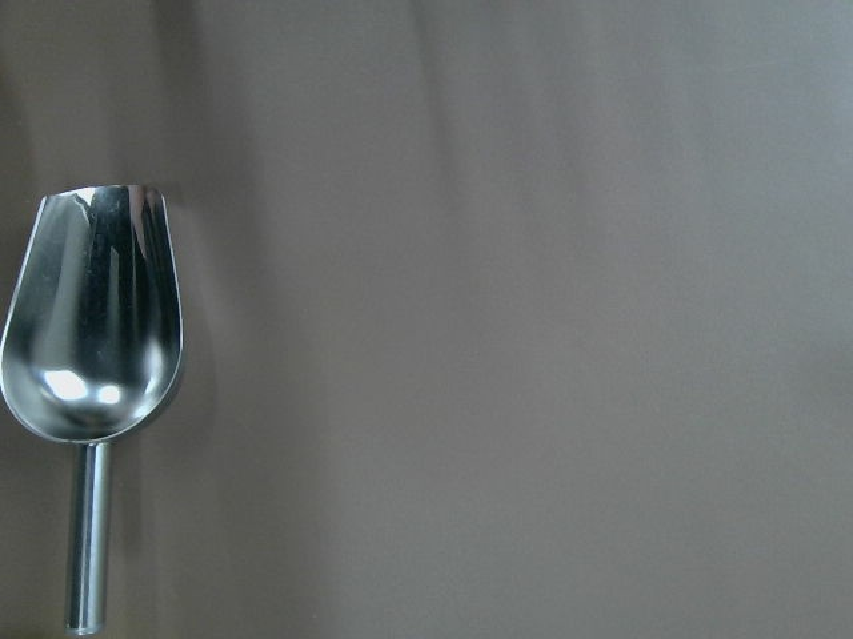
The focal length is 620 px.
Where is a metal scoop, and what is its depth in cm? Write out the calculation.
Position in the image: (92, 333)
Endpoints: (9, 410), (159, 410)
Apparent size = 159 − 9 = 150 px
Physical size ≈ 7.7 cm
Depth = focal length × physical size / apparent size = 620 × 7.7 / 150 = 31.8 cm
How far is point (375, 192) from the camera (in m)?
0.364
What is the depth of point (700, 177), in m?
0.363
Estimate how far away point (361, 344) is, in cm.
36.3
